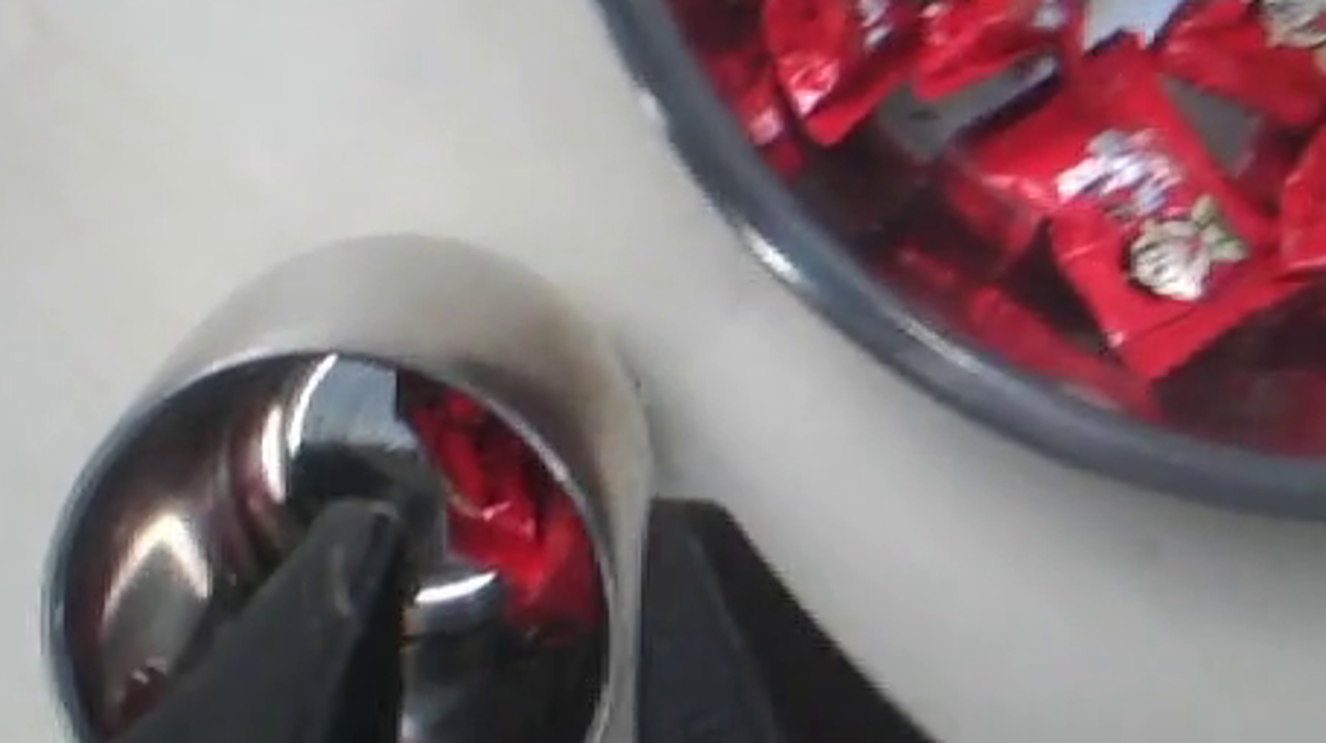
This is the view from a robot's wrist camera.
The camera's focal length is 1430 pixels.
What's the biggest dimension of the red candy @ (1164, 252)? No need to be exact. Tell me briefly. My estimate is 0.04 m.
